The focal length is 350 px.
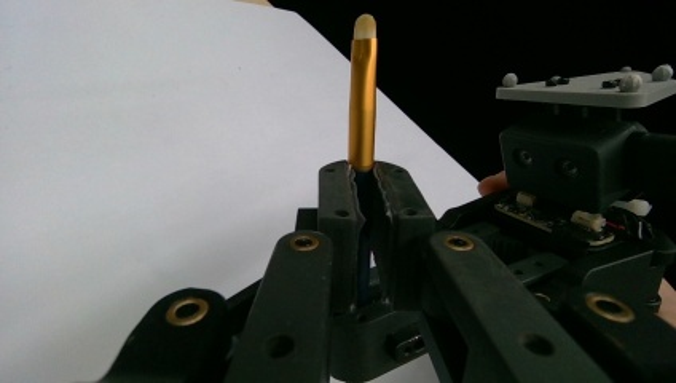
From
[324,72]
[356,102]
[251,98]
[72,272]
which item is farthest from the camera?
[324,72]

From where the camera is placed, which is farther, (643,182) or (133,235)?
(133,235)

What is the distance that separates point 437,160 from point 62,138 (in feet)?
1.242

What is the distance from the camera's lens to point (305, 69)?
41.9cm

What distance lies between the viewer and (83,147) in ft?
0.692

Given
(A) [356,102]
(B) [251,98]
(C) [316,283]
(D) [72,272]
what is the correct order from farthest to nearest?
(B) [251,98]
(D) [72,272]
(A) [356,102]
(C) [316,283]

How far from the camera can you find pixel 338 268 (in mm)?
83

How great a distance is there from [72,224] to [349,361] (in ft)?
0.543

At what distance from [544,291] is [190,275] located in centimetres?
17.3

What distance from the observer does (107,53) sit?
0.270m

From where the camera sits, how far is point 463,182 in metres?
0.442

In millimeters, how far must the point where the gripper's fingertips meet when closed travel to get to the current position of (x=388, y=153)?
290

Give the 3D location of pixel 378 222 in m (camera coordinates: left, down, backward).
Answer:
(-0.011, 0.009, -0.096)

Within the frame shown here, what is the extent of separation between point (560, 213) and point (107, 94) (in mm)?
287

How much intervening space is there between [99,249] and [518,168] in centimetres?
20.7

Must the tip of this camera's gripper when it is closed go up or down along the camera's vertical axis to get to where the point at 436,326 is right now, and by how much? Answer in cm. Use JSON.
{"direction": "down", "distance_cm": 2.8}

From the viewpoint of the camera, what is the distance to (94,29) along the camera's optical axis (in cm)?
28.0

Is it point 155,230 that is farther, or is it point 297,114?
point 297,114

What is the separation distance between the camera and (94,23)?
285mm

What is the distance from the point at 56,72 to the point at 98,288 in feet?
0.537

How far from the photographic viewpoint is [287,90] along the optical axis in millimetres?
371

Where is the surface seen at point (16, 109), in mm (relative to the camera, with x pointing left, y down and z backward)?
(191, -49, -205)

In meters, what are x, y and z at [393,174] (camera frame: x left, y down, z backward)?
(-0.017, -0.005, -0.106)

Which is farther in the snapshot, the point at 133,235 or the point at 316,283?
the point at 133,235

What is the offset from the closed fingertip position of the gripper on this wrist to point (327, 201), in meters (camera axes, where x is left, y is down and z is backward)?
(0.013, 0.001, 0.022)

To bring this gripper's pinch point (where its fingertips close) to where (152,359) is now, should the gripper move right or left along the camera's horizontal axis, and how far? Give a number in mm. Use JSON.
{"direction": "left", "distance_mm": 37}

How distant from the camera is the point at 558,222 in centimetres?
13.5
